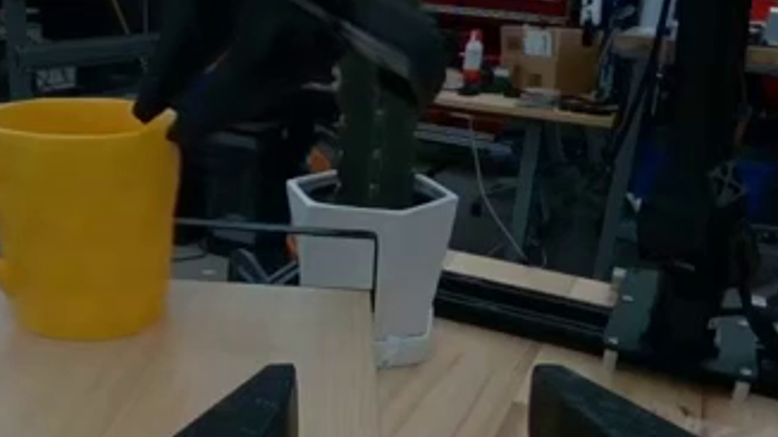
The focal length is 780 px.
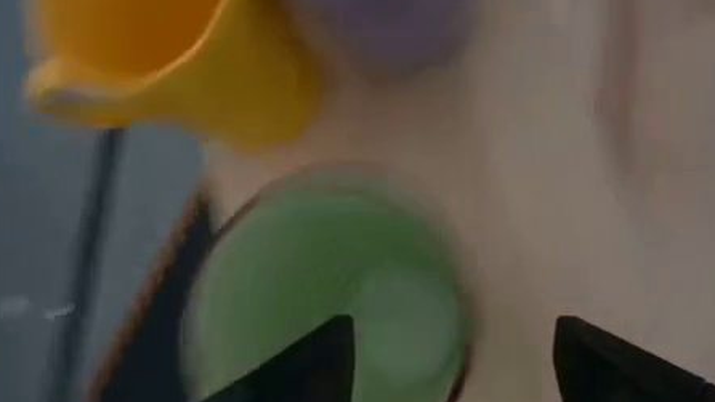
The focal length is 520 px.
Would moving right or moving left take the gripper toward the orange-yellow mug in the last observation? left
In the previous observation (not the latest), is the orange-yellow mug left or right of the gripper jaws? left
